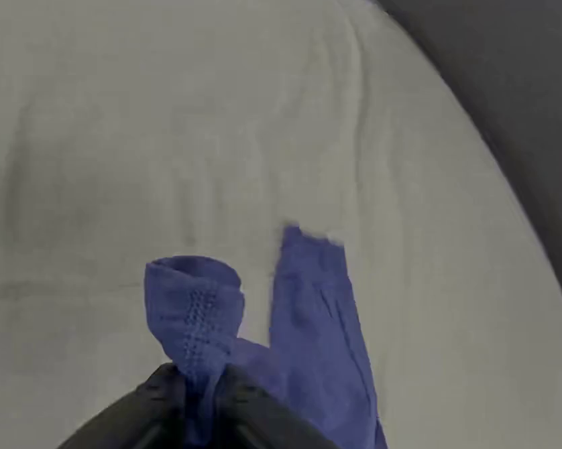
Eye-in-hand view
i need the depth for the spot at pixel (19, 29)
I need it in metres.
0.349 metres
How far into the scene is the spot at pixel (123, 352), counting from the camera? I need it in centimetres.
26.1 centimetres
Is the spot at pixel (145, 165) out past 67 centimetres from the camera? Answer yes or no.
No
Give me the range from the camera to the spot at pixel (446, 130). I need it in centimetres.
76.2 centimetres
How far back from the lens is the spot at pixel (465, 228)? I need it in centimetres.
59.5 centimetres
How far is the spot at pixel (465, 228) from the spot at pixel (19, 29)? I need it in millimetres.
714 millimetres
